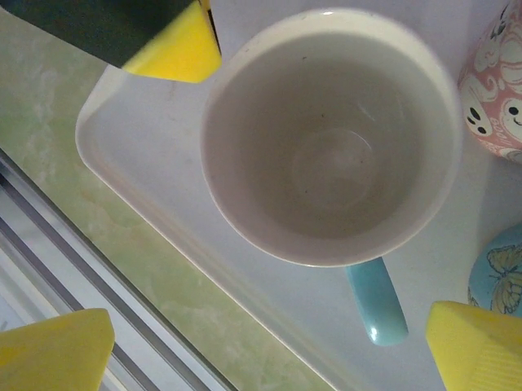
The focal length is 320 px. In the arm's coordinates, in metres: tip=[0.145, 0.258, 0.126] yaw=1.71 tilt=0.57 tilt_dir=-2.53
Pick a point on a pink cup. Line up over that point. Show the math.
Pink cup: at (497, 98)
Where the gripper would land: (318, 265)
Error right in the image ≈ 0.086 m
Error up in the image ≈ 0.080 m
Image right, in the arm's axes = (cos(yaw), sin(yaw)) = (cos(1.71), sin(1.71)) = (-0.139, 0.990)
Image up, in the arm's axes = (-sin(yaw), cos(yaw)) = (-0.990, -0.139)
Move = error right · image right + error up · image up = 0.086 · (-0.139, 0.990) + 0.080 · (-0.990, -0.139) = (-0.091, 0.074) m
Goal = tip + move = (0.145, 0.258) + (-0.091, 0.074) = (0.054, 0.332) m
Distance to move = √((-0.091)² + 0.074²) = 0.117 m
Lined up to begin with (within 0.02 m)? 0.117 ≥ 0.02, so no
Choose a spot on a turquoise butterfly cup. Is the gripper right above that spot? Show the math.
Turquoise butterfly cup: at (499, 281)
Where the gripper would land: (318, 265)
Error right in the image ≈ 0.085 m
Error up in the image ≈ 0.000 m
Image right, in the arm's axes = (cos(yaw), sin(yaw)) = (cos(1.71), sin(1.71)) = (-0.139, 0.990)
Image up, in the arm's axes = (-sin(yaw), cos(yaw)) = (-0.990, -0.139)
Move = error right · image right + error up · image up = 0.085 · (-0.139, 0.990) + 0.000 · (-0.990, -0.139) = (-0.012, 0.084) m
Goal = tip + move = (0.145, 0.258) + (-0.012, 0.084) = (0.133, 0.342) m
Distance to move = √((-0.012)² + 0.084²) = 0.085 m
Lined up (within 0.02 m)? 0.085 ≥ 0.02, so no
